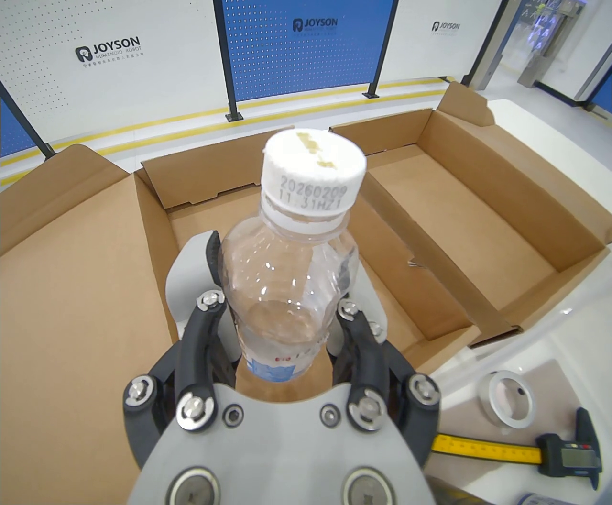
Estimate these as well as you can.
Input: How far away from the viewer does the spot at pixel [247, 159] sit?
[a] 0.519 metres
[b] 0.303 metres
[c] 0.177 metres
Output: b
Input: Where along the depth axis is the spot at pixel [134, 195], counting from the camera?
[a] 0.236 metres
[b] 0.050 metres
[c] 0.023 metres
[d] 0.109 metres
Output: a
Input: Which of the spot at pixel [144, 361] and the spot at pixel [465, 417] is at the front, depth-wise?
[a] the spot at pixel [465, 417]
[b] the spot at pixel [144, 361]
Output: b
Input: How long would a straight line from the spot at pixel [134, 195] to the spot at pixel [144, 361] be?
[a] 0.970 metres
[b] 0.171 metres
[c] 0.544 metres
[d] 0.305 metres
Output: b
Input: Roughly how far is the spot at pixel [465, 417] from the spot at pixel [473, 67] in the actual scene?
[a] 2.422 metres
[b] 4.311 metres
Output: b
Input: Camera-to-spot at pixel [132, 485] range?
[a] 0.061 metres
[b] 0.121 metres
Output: b
